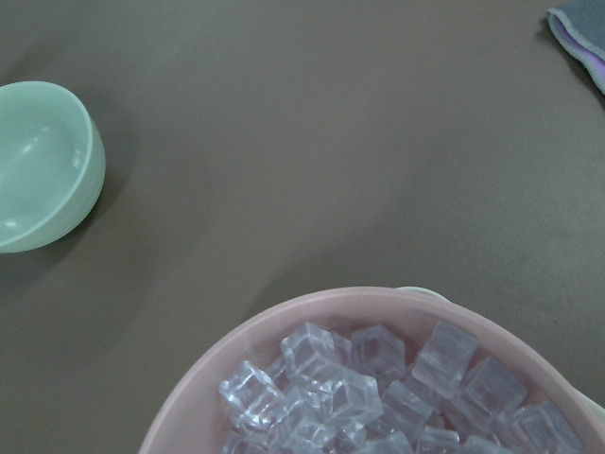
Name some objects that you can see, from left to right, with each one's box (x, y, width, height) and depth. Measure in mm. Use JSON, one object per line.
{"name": "light green bowl", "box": [0, 81, 105, 172], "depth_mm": 358}
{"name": "pink bowl", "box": [139, 288, 466, 166], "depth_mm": 207}
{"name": "clear plastic cube", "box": [219, 361, 66, 68], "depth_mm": 216}
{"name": "clear plastic cube", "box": [266, 356, 24, 36], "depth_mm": 222}
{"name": "clear plastic cube", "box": [268, 404, 69, 50], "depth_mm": 211}
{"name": "clear plastic cube", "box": [281, 323, 61, 68], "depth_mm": 217}
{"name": "clear plastic cube", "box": [322, 368, 62, 59], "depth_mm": 213}
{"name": "clear plastic cube", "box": [331, 331, 21, 36], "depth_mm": 223}
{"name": "clear plastic cube", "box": [352, 324, 54, 66], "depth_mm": 217}
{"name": "clear plastic cube", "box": [368, 381, 65, 62], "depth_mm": 210}
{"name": "clear plastic cube", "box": [411, 322, 67, 76], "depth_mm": 200}
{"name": "clear plastic cube", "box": [444, 358, 83, 76], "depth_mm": 195}
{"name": "clear plastic cube", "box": [496, 401, 89, 53], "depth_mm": 183}

